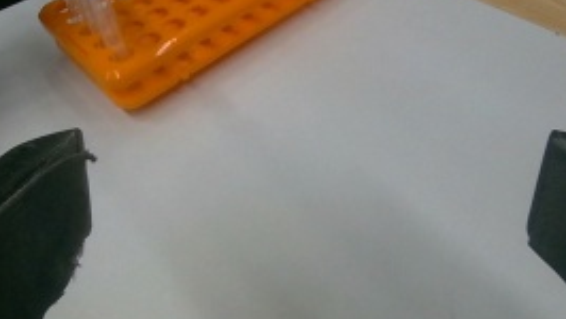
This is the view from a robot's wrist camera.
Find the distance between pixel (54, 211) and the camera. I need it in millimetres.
73 millimetres.
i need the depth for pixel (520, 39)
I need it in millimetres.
364 millimetres.
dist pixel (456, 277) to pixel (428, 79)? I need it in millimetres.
152 millimetres.
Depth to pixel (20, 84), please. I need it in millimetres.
370 millimetres.
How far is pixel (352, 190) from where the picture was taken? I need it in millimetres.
290 millimetres.
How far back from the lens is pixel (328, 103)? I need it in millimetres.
335 millimetres.
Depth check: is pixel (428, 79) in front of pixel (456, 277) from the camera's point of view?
Nope.
